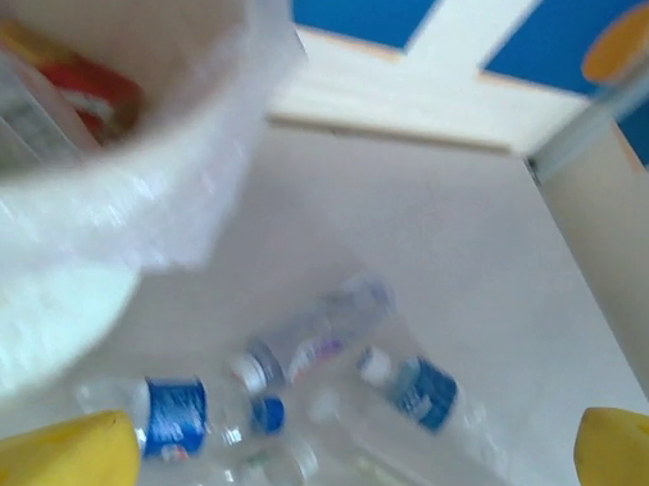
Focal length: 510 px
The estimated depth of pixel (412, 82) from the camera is 66.1 cm.
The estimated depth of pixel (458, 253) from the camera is 66.3 cm.
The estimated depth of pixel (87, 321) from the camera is 30.0 cm.
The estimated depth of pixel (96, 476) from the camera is 8.3 cm.
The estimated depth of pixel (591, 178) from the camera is 82.9 cm.
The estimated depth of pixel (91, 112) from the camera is 31.5 cm.
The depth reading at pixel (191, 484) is 38.4 cm.
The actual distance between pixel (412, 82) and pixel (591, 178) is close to 38.9 cm.
